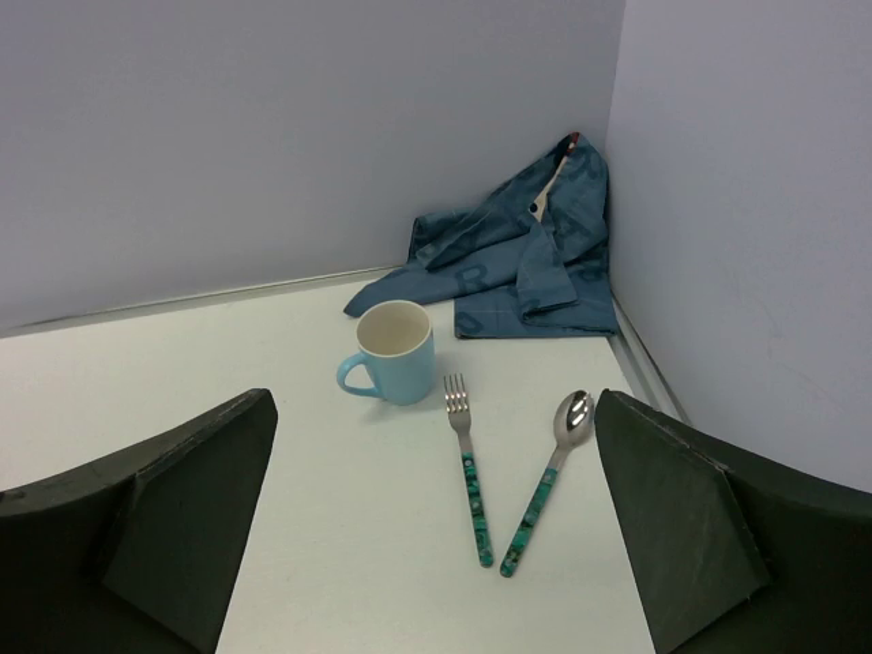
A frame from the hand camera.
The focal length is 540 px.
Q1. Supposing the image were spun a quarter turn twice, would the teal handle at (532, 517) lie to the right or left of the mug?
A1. Left.

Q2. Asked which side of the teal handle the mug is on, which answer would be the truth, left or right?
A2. Left.

